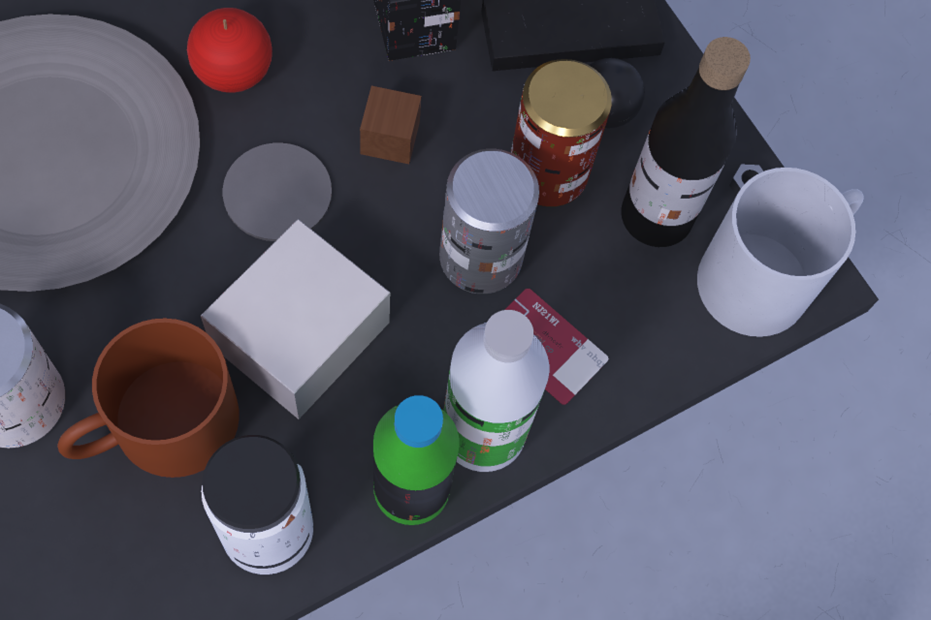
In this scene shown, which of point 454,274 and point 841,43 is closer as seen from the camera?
point 454,274

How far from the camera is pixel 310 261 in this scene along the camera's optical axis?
97.2cm

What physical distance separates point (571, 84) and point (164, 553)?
1.478 feet

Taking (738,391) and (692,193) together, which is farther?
(738,391)

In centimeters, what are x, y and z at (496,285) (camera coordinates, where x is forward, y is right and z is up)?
(102.1, 2.4, 1.9)

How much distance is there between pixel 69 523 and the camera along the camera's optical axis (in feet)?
3.114

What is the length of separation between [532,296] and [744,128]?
0.241 meters

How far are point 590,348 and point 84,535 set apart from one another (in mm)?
400

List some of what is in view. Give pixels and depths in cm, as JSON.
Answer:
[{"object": "can", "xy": [487, 220], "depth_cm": 92.6}, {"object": "mug", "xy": [785, 240], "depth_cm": 105.9}]

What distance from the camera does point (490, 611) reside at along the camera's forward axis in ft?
5.130

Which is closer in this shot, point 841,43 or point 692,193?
point 692,193

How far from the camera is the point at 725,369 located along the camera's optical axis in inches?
40.41

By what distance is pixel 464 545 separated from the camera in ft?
5.221

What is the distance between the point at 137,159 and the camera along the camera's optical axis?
1.058m

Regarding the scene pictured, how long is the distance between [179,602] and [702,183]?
481mm

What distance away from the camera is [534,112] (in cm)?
96.2

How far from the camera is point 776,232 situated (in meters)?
1.055

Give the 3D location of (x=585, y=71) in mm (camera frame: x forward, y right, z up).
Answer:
(978, 89, 177)
